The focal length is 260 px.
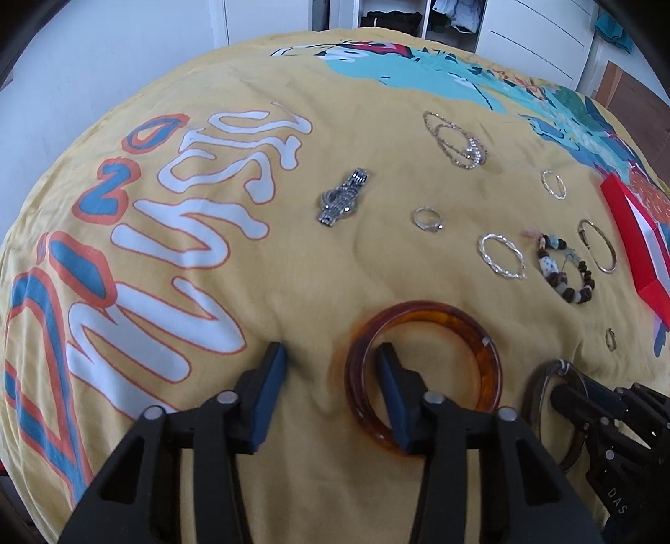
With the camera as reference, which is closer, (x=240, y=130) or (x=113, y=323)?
(x=113, y=323)

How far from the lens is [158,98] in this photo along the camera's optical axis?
27.0 cm

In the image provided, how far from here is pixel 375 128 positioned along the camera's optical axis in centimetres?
20.7

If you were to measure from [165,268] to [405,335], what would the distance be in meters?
0.127

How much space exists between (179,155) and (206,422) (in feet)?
0.666

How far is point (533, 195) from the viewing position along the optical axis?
0.179 metres

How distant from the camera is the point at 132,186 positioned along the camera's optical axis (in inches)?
5.98

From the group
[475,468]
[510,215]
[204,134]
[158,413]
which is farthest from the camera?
[204,134]

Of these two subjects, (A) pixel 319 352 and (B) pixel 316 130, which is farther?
(B) pixel 316 130

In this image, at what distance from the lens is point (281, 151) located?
0.177 meters

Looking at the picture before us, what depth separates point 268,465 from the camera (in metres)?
0.080

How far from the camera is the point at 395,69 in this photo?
1.046 ft

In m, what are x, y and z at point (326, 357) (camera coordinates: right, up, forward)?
(-0.002, -0.032, 0.105)

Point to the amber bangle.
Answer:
(482, 368)

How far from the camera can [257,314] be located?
0.111 meters

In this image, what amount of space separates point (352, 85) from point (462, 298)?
0.292 metres

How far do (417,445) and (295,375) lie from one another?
0.186 feet

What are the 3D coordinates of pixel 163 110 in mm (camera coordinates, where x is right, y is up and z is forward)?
(-229, 233, 234)
